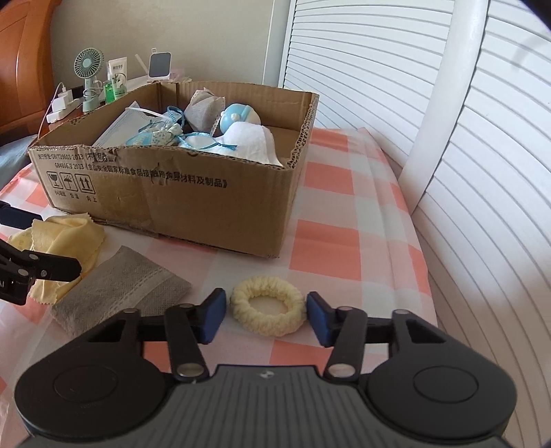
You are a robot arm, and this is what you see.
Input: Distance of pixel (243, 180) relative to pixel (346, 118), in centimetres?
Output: approx 46.3 cm
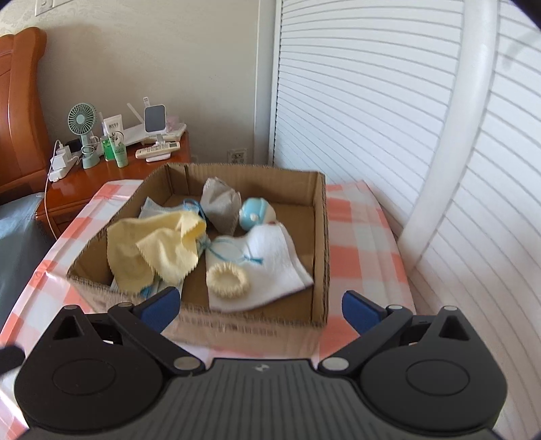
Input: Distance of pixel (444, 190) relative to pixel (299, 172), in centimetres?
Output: approx 20.9 cm
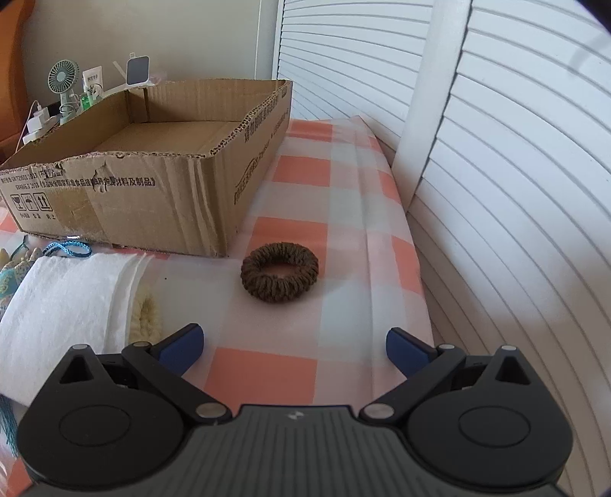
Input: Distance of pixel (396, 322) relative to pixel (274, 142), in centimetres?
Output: approx 21.0 cm
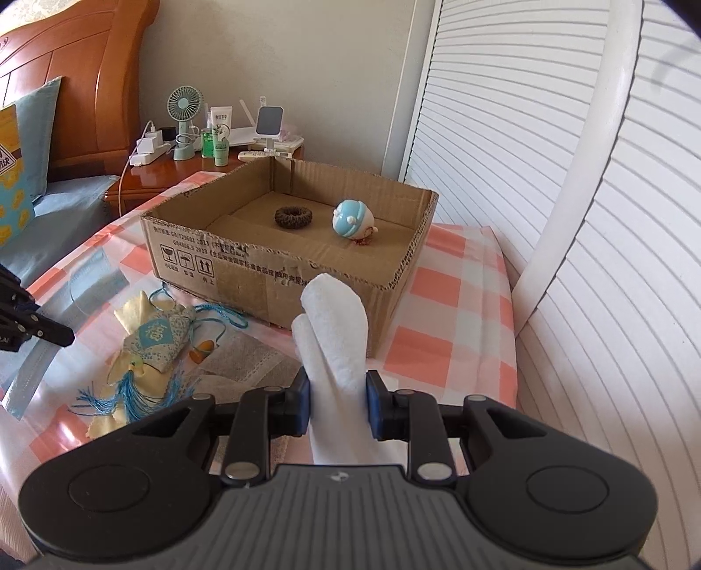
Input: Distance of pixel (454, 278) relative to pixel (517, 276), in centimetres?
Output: approx 14.1 cm
